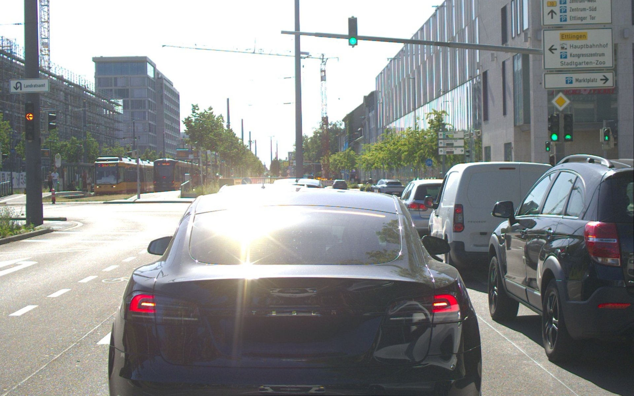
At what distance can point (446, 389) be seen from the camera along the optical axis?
5339 mm

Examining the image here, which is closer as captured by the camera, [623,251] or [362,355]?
[362,355]

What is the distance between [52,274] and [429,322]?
1303 centimetres

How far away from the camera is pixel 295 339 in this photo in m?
5.35

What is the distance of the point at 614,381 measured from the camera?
8.60 metres

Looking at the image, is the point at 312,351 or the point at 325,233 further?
the point at 325,233

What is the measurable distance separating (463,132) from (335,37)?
4708 cm

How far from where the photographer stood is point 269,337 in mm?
5417

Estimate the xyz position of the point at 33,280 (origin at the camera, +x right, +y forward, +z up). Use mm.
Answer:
(-4100, 16487, -1248)

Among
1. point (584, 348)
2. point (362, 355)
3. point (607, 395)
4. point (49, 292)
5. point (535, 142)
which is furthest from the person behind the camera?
point (535, 142)

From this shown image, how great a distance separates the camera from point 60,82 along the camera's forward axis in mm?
32420

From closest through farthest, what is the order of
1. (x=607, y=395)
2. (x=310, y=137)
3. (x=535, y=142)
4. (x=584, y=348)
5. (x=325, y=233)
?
(x=325, y=233)
(x=607, y=395)
(x=584, y=348)
(x=310, y=137)
(x=535, y=142)

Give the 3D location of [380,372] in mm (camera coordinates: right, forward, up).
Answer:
(304, 5259, -824)

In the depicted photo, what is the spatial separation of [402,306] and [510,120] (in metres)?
73.8

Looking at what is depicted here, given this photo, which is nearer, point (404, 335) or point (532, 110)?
point (404, 335)

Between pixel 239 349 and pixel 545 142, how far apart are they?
6381cm

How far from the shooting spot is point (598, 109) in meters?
70.5

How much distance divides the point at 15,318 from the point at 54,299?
1.74 metres

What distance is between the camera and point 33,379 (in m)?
8.63

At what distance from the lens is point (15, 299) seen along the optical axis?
1400 centimetres

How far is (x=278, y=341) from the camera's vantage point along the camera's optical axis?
5404 mm

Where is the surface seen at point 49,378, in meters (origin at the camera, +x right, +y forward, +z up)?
(-2.02, 8.59, -1.39)

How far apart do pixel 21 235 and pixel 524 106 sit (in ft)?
170
